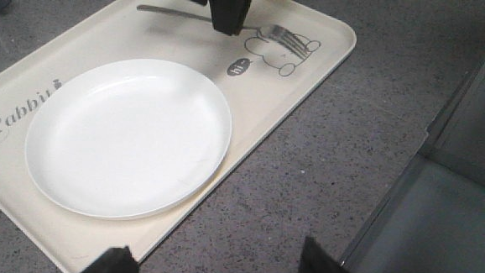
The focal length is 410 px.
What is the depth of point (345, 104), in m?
0.40
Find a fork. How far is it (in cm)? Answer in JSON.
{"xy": [275, 33], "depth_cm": 45.9}
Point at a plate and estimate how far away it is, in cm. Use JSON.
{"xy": [133, 134], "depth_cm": 38.8}
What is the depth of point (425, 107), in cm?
38.8
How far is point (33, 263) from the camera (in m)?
0.33
